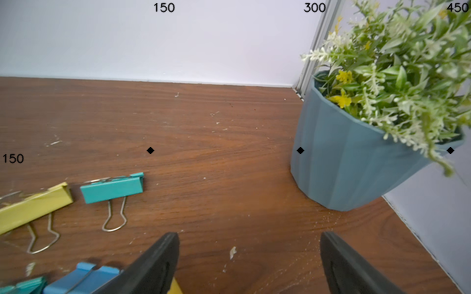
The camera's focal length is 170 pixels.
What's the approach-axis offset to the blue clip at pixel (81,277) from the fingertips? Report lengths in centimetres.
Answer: Approx. 0.9 cm
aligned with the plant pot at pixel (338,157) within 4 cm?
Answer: No
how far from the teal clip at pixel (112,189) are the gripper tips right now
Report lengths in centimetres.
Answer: Approx. 17.0 cm
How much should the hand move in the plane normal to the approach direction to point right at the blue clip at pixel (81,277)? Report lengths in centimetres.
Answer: Left: 12.5 cm and down: 5.3 cm
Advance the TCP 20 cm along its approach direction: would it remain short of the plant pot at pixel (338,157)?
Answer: No
